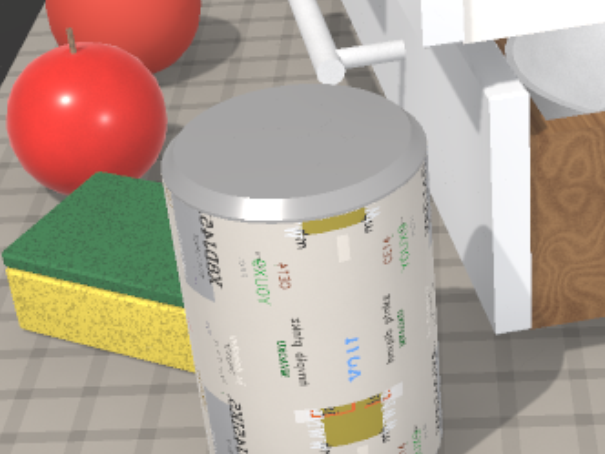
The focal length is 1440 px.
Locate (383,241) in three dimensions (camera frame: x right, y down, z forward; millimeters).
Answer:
(21, 4, 383)

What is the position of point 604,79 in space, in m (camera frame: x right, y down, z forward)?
(0.122, -0.059, 0.588)

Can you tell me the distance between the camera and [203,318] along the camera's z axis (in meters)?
0.404

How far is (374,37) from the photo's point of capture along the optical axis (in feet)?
2.058

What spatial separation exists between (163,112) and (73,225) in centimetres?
9.0

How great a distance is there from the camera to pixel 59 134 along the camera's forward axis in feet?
1.869

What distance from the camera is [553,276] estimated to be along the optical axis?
1.520 feet

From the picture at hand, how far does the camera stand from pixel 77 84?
0.571m

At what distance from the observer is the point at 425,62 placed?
20.37 inches

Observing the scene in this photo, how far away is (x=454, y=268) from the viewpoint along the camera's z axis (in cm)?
53.5

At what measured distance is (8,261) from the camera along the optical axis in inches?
20.05

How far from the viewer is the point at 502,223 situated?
1.469ft

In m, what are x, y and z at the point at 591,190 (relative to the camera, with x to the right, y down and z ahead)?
(0.089, -0.011, 0.449)
